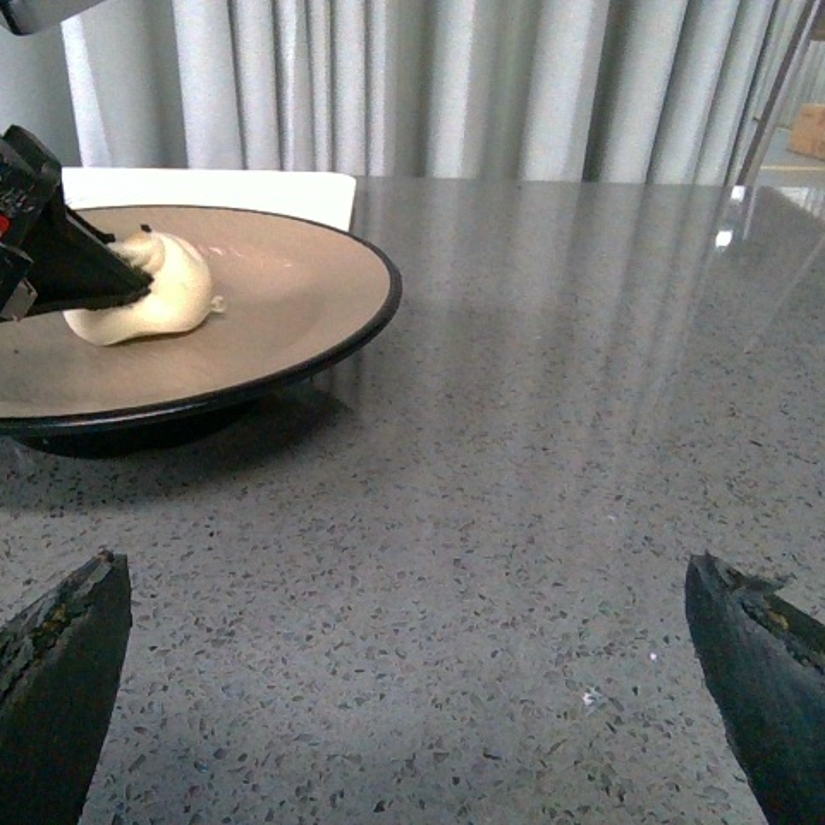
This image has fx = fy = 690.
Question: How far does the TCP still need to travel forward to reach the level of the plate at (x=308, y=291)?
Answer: The plate at (x=308, y=291) is 21.7 cm ahead.

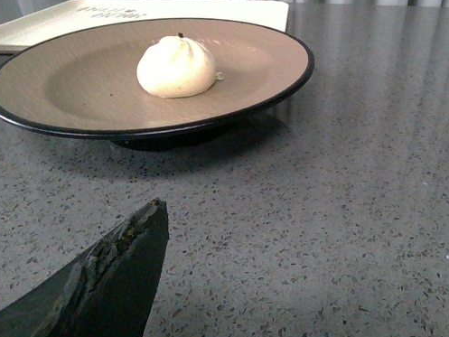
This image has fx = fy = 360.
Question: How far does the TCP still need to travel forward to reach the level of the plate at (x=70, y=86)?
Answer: The plate at (x=70, y=86) is 17.4 cm ahead.

